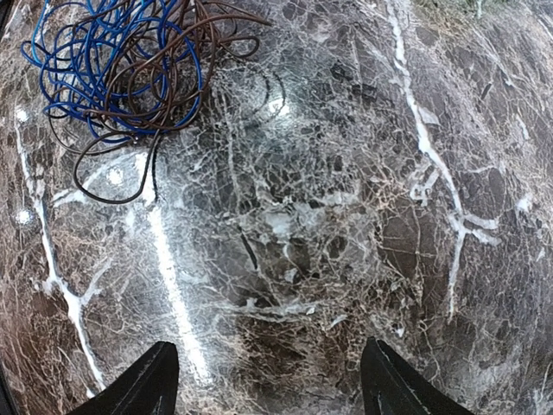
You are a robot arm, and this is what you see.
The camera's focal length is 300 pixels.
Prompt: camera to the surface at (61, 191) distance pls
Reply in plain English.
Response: From the viewpoint of this photo, the surface at (61, 191) is 157 millimetres away.

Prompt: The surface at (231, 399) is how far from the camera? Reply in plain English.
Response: The z-distance from the camera to the surface at (231, 399) is 126 millimetres.

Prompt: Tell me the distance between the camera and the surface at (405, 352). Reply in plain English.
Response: The z-distance from the camera to the surface at (405, 352) is 120 millimetres.

